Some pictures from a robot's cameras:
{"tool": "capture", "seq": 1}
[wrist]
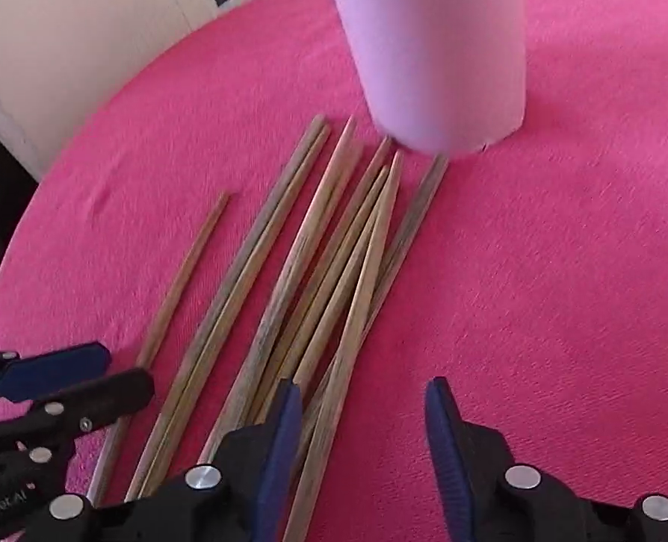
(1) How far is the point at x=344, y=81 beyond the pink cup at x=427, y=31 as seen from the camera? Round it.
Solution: About 4 inches.
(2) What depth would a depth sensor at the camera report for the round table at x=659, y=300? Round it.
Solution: About 5 inches from the camera.
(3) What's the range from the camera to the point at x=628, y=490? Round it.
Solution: The camera is 4 inches from the point at x=628, y=490.
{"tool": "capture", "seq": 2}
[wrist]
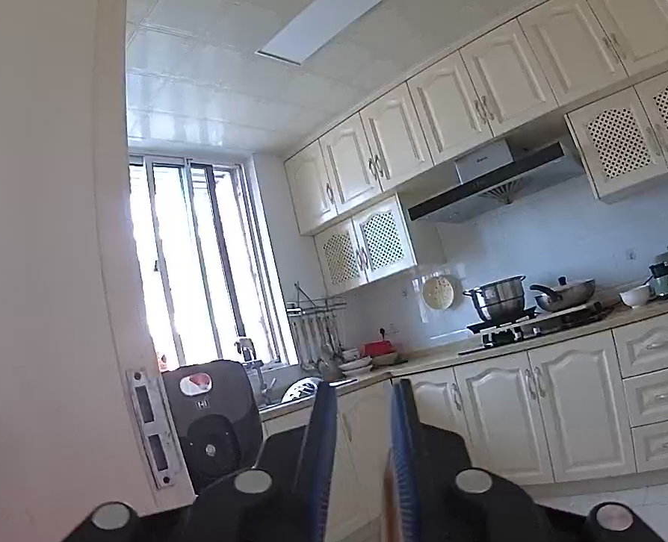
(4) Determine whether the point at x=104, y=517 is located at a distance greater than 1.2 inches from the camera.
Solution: yes
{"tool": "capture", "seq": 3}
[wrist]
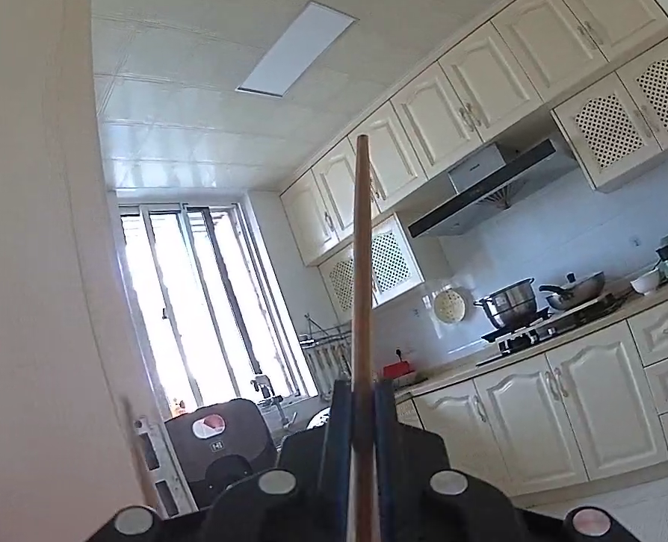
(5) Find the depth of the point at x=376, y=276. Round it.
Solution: Roughly 111 inches from the viewpoint.
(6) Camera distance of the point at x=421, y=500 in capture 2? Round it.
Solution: Roughly 3 inches.
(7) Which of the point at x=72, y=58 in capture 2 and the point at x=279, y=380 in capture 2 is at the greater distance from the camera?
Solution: Looks like the point at x=279, y=380 in capture 2.
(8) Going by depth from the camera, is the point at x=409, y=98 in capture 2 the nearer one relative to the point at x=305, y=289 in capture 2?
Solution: yes
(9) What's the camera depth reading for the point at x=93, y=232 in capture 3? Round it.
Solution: It's 21 inches away.
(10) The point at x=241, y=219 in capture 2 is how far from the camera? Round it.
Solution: The camera is 118 inches from the point at x=241, y=219 in capture 2.
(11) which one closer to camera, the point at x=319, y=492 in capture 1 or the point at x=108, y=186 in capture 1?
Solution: The point at x=319, y=492 in capture 1 is nearer the lens.
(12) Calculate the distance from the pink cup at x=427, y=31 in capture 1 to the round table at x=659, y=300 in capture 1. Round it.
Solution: I get 5 inches.
